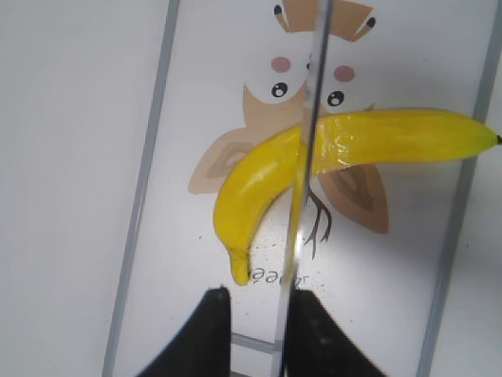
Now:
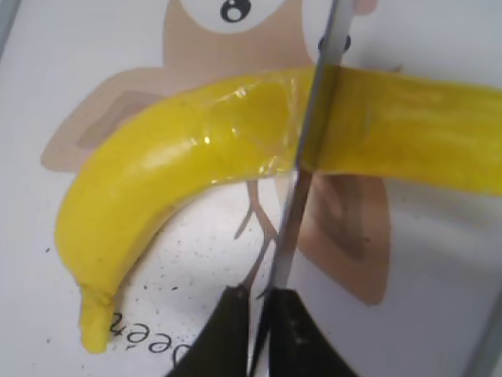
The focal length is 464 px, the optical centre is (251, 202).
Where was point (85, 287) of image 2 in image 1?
[232, 249]
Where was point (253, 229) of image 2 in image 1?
[311, 205]
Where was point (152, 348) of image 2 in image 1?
[267, 280]
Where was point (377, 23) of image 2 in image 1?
[356, 83]
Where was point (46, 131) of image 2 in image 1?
[188, 173]
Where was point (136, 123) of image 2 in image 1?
[247, 160]
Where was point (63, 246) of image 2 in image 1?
[218, 229]
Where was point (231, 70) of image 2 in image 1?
[283, 122]
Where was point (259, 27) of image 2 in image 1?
[294, 97]
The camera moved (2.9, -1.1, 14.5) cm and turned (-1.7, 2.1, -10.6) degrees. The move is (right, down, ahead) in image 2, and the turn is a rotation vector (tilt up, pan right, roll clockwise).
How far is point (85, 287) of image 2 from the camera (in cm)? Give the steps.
In image 1: (232, 249)
Lens distortion: small
Corrected for the turn = (232, 249) rotated by (1.7, -2.1, 10.6) degrees = (208, 229)
Disparity in x = 208 − 85 = 123 px
Pixels from centre = 208 − 251 = -43 px
Depth = (focal length × move right − pixels from centre × move ahead) / disparity = (464 × 2.9 − (-43) × 14.5) / 123 = (1345.6 − (-623.5)) / 123 = 1969.1 / 123 = 16.0 cm
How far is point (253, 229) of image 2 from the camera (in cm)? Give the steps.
In image 1: (311, 205)
Lens distortion: small
Corrected for the turn = (311, 205) rotated by (1.7, -2.1, 10.6) degrees = (294, 201)
Disparity in x = 294 − 253 = 41 px
Pixels from centre = 294 − 251 = 43 px
Depth = (focal length × move right − pixels from centre × move ahead) / disparity = (464 × 2.9 − 43 × 14.5) / 41 = (1345.6 − 623.5) / 41 = 722.1 / 41 = 17.6 cm
